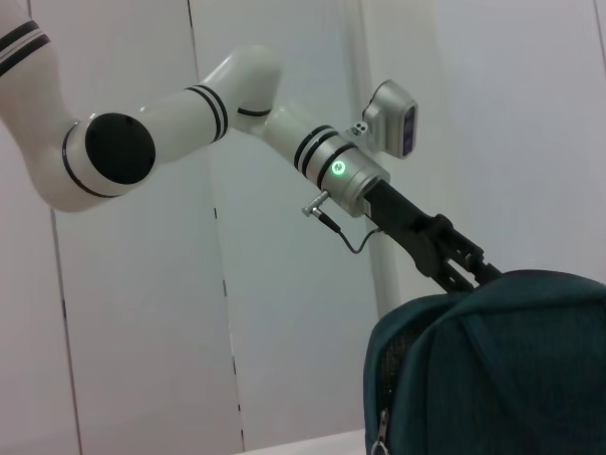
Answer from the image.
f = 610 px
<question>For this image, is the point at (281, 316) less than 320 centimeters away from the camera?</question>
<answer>Yes</answer>
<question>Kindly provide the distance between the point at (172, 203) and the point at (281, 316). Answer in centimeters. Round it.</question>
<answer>39 centimeters</answer>
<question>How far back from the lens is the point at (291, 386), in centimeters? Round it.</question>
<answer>154 centimeters</answer>
